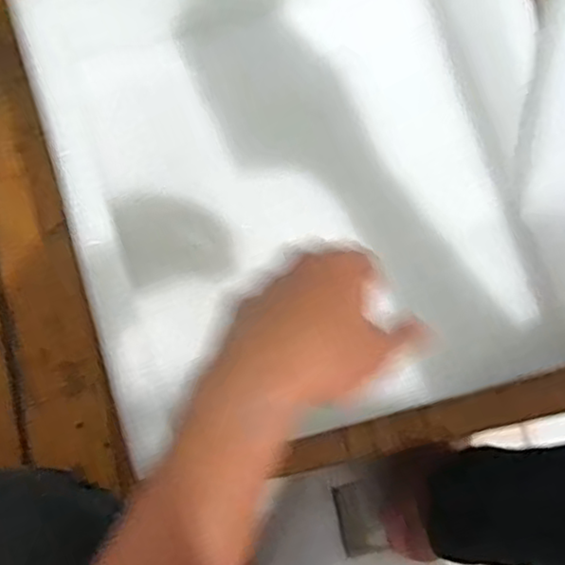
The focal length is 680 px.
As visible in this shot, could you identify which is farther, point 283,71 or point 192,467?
point 283,71

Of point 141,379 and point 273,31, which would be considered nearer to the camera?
point 141,379

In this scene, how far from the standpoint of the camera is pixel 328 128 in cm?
66.8

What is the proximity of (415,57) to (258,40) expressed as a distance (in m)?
0.14

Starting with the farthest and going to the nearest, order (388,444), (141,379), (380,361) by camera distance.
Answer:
(388,444) > (141,379) > (380,361)

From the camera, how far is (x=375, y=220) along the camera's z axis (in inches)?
26.33

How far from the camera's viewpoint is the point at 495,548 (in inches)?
27.62

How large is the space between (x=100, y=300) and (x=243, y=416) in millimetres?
252

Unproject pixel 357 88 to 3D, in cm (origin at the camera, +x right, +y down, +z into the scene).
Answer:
(6.7, -17.7, 66.4)

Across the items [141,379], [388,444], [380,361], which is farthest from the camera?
[388,444]

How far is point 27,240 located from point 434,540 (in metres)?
0.54

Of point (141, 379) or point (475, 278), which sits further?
point (475, 278)

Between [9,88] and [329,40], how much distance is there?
31.3 cm

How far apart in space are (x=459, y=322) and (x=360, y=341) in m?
0.31

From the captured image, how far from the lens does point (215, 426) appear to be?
12.06 inches

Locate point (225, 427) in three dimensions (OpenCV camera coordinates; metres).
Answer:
(-0.026, 0.066, 0.306)

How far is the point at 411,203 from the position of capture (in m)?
0.67

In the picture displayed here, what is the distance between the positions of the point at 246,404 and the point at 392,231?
393 millimetres

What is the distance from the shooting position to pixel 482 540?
715 mm

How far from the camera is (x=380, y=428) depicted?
63.1cm

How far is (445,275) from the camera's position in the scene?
0.66 meters

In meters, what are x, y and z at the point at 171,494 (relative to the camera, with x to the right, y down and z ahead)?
(-0.050, 0.096, 0.299)

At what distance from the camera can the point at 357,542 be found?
2.694 ft
